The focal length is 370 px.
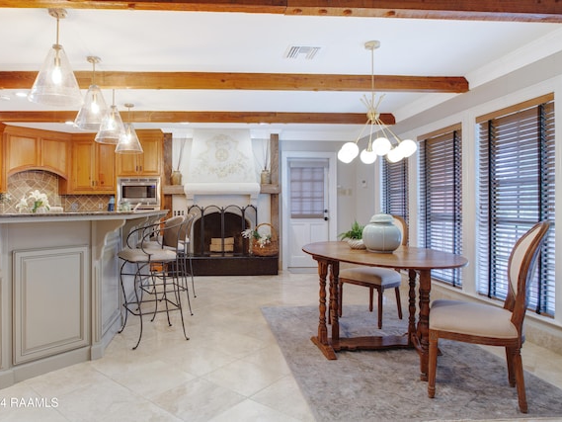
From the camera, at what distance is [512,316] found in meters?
2.03

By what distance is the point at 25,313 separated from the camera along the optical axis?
91.6 inches

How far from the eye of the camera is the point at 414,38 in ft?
9.36

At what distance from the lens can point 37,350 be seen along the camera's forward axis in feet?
7.85

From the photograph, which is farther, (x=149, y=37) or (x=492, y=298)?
(x=492, y=298)

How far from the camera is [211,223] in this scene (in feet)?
21.0

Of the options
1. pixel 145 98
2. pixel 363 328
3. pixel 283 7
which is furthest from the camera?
pixel 145 98

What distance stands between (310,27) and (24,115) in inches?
166

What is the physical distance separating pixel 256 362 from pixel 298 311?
134 cm

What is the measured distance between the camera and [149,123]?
211 inches

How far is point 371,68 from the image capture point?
353cm

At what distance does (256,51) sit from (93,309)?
2391 mm

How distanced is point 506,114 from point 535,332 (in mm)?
1869

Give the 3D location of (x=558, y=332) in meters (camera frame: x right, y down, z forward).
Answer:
(2.09, 0.91, 2.75)

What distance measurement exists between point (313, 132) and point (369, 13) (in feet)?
14.2

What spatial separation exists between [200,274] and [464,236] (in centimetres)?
390

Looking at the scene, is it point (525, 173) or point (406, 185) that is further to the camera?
point (406, 185)

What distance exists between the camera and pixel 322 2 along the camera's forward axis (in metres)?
2.10

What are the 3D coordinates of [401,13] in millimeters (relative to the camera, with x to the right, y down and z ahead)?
(704, -1153, 2148)

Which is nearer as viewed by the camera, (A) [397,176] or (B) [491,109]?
(B) [491,109]

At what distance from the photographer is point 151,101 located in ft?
15.0

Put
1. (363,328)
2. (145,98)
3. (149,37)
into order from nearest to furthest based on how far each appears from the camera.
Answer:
(149,37) → (363,328) → (145,98)

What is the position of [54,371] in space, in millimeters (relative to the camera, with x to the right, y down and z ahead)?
(-1492, 1056, 2464)
